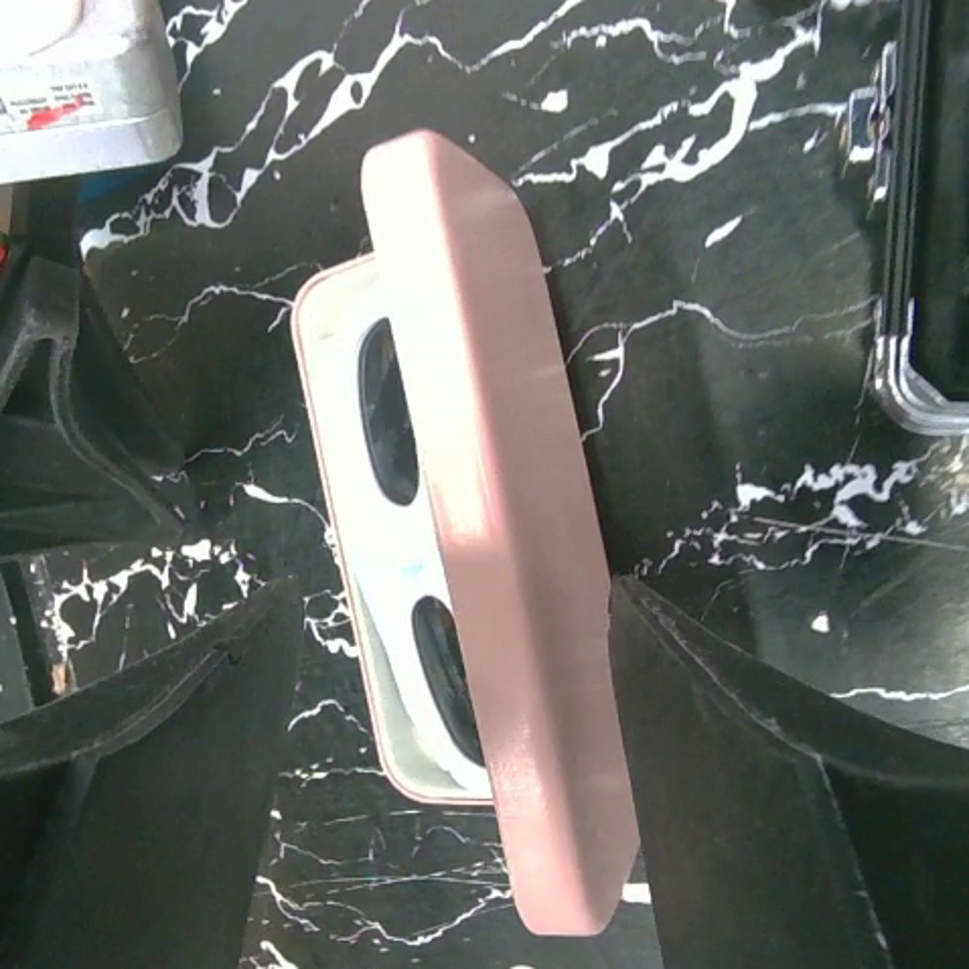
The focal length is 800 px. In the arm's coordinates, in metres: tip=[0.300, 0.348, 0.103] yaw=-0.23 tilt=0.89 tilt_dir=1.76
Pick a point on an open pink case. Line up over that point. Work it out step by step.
Open pink case: pixel (491, 507)
Spot straight below the gripper: (454, 599)
Error right in the picture ≈ 0.007 m
Error up in the picture ≈ 0.018 m
Picture right, in the arm's axes = (cos(yaw), sin(yaw)) = (cos(-0.23), sin(-0.23)) = (0.974, -0.228)
Picture up, in the arm's axes = (-sin(yaw), cos(yaw)) = (0.228, 0.974)
Move = error right × picture right + error up × picture up = 0.007 × (0.974, -0.228) + 0.018 × (0.228, 0.974) = (0.011, 0.016) m
Target = tip + move = (0.300, 0.348) + (0.011, 0.016) = (0.311, 0.364) m
Distance to move = √(0.011² + 0.016²) = 0.019 m
Lined up before moving (within 0.02 m)? 0.019 < 0.02, so yes
